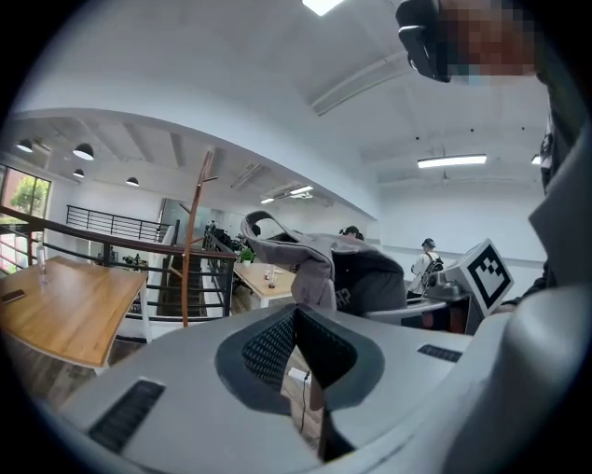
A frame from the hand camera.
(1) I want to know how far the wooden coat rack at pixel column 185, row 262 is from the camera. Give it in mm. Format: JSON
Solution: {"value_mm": 686}
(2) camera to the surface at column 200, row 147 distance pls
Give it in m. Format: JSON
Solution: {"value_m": 3.228}
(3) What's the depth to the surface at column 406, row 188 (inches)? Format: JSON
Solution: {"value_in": 115.1}
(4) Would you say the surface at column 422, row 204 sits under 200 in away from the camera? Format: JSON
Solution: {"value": true}
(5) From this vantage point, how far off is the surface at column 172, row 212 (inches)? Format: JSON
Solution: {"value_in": 184.5}
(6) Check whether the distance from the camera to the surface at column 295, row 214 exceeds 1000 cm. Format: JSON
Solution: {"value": false}
